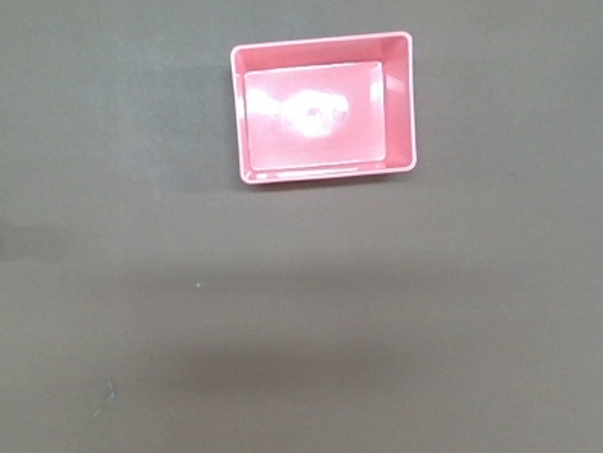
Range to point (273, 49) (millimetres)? 487
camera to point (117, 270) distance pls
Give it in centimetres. 54.9
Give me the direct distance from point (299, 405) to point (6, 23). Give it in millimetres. 452
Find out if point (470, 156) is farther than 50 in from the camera No
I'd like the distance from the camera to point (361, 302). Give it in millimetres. 573
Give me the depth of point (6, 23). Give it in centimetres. 52.1
